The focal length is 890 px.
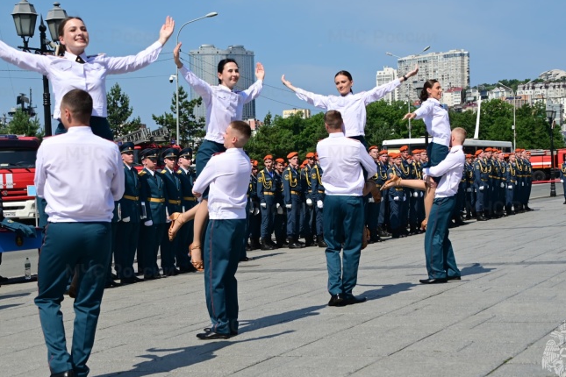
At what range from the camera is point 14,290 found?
1455 centimetres

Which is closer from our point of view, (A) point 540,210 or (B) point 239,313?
(B) point 239,313

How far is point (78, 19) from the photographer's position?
7807mm

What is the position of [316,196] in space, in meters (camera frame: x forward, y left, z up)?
(21.01, -0.79, -0.20)

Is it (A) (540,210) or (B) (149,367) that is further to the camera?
(A) (540,210)

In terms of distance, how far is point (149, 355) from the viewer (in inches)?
293

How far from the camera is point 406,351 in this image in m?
6.91

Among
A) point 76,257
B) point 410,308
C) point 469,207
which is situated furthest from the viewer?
point 469,207

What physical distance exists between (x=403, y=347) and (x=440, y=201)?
4.71 meters

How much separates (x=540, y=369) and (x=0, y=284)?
11.6 m

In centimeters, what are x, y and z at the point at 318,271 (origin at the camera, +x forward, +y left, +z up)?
(1409, -57, -131)

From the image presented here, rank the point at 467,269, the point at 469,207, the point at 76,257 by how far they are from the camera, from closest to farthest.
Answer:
1. the point at 76,257
2. the point at 467,269
3. the point at 469,207

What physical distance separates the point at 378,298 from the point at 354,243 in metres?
0.73

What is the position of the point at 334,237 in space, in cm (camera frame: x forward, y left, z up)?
(1006, -58, -55)

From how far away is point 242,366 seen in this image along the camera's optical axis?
6.74m

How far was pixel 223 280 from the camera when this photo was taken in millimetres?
8171

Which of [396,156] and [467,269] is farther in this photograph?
[396,156]

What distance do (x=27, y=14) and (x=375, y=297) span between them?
1103 centimetres

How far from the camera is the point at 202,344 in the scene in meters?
7.87

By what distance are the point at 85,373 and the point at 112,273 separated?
9721mm

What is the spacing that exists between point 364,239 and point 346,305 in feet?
2.90

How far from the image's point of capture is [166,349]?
25.2 feet

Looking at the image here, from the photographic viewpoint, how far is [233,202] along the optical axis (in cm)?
821
